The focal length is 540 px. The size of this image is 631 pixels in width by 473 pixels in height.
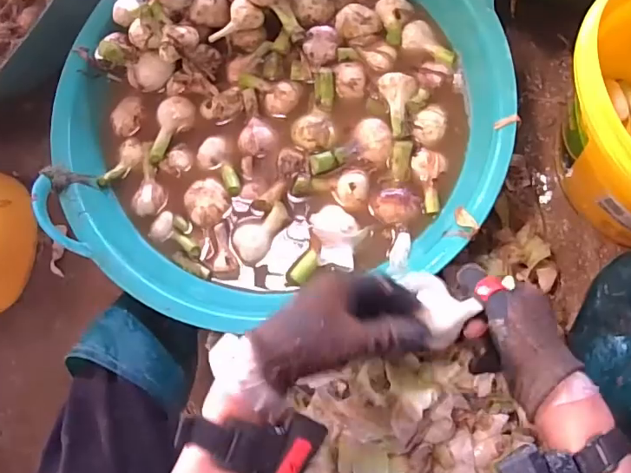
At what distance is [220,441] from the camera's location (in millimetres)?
325

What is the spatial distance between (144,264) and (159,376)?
0.439ft

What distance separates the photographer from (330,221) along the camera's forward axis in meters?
0.585

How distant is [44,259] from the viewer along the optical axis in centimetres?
80.6

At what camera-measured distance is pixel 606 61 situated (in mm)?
597

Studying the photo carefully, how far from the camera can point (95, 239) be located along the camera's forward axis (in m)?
0.582

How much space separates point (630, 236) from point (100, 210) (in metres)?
0.629

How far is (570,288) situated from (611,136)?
27.7cm

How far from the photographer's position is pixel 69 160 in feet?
2.072

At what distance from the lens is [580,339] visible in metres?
0.525

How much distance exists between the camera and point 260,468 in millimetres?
348

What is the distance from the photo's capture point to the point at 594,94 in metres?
0.398

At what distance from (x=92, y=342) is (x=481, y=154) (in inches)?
17.57

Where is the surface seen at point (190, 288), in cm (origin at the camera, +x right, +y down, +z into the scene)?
(-14.0, 5.6, 58.9)

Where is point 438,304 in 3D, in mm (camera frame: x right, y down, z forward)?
(97, 52, 416)

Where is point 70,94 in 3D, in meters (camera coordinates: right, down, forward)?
(-0.320, -0.201, 0.646)

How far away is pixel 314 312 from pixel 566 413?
188 mm
